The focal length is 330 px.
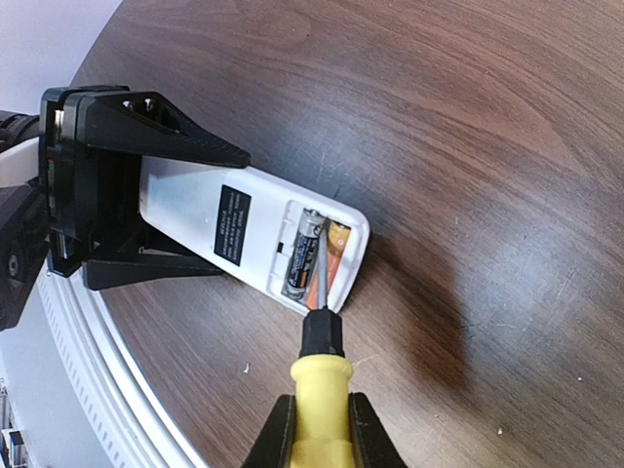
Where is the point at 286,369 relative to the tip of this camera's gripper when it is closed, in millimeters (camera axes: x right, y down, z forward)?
(-18, 17, 71)

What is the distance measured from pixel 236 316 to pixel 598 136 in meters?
0.21

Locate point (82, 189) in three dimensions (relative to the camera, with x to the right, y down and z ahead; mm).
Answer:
(-111, -20, 129)

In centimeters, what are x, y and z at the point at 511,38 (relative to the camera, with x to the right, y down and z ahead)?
(10.4, -10.4, 13.5)

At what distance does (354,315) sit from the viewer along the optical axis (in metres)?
0.15

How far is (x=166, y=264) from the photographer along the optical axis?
6.18 inches

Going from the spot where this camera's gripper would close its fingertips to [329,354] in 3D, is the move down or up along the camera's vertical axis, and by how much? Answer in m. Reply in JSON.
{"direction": "up", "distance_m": 0.019}

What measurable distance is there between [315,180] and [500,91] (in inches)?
4.22

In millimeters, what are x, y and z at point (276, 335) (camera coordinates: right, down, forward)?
(-21, 55, 168)

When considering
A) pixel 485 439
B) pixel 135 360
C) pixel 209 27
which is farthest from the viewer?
pixel 209 27

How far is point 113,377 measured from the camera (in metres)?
0.23

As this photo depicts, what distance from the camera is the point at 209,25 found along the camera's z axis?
0.24 m

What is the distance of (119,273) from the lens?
0.15 m

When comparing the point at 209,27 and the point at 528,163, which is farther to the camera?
the point at 209,27

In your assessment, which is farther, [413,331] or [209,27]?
[209,27]

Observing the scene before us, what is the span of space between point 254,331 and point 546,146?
176 millimetres

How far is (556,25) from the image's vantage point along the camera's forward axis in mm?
124

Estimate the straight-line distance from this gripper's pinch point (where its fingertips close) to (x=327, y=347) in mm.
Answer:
21

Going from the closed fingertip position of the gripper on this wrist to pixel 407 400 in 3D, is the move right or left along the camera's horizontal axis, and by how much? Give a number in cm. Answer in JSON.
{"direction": "right", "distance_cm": 4.0}

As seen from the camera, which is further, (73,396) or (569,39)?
(73,396)

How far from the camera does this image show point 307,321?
0.10 meters

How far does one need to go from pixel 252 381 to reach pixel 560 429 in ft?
0.53

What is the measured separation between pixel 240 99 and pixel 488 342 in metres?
0.20

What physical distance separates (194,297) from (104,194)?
0.280 feet

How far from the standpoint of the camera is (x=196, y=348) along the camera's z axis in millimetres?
192

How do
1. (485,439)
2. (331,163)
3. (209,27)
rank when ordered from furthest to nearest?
(209,27) > (331,163) > (485,439)

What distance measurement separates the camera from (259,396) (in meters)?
0.17
